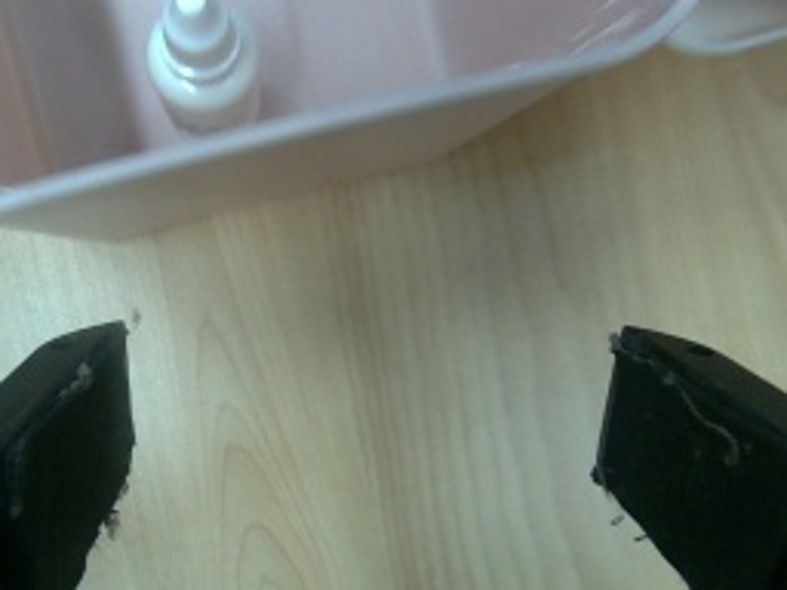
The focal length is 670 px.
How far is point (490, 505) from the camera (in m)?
0.247
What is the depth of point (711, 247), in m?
0.244
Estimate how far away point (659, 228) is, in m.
0.242
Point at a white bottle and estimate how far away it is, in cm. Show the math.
Position in the image: (204, 56)
Endpoints: (148, 60), (255, 52)
Span in the image = sqrt((255 - 148)^2 + (60 - 52)^2) = 107 px
True span ≈ 2.8 cm
Distance = focal length * true span / span in the image = 670 * 2.8 / 107 = 17.5 cm
